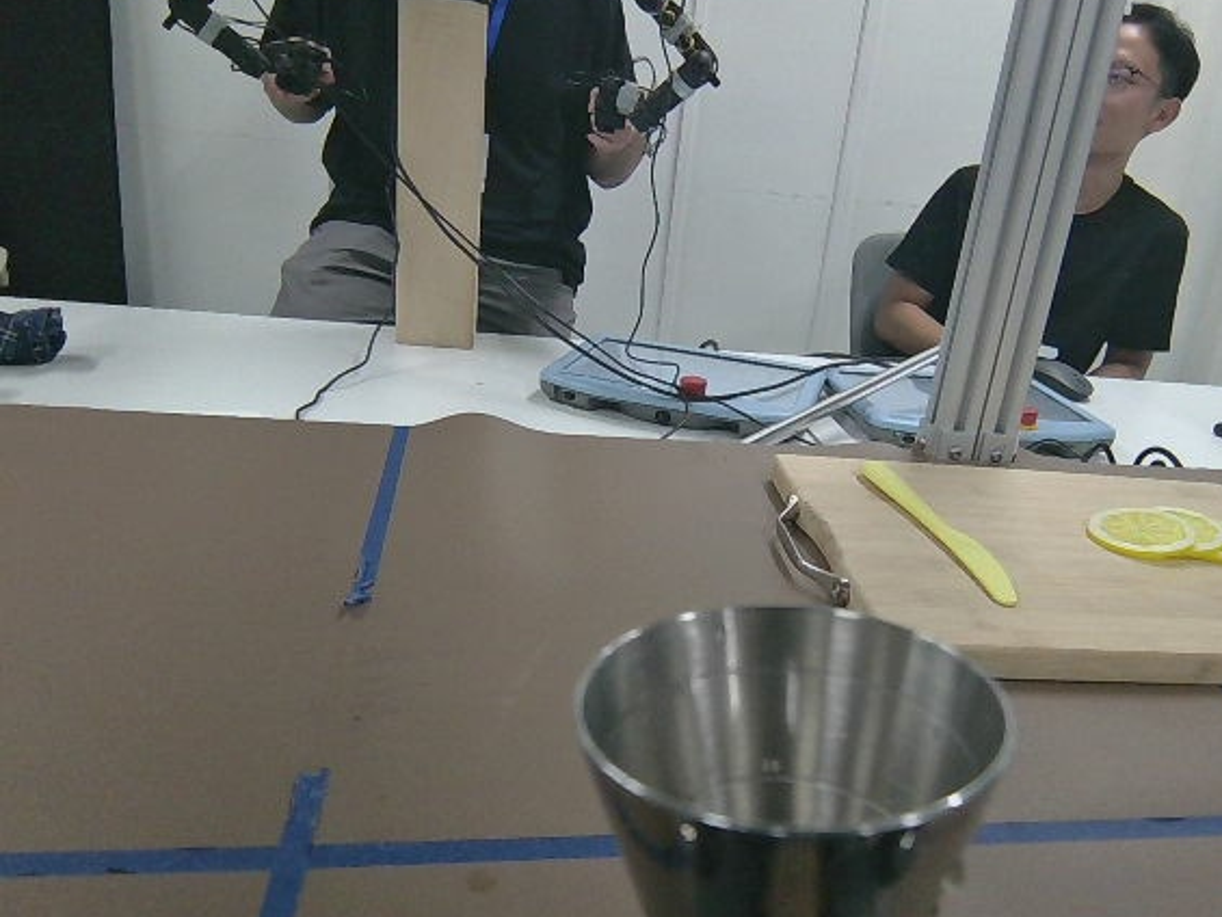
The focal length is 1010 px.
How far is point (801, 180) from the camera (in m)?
2.56
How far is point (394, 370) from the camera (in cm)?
113.2
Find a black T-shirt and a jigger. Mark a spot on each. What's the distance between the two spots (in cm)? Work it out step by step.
Black T-shirt: pixel (1127, 247), depth ≈ 178.8 cm
Jigger: pixel (794, 762), depth ≈ 14.2 cm
Offset in the image plane ≈ 89.4 cm
Depth offset = 178.8 - 14.2 = 164.6 cm
Total distance = √(offset in the image plane² + depth offset²) = √(89.4² + 164.6²) = 187.3 cm
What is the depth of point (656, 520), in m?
0.58
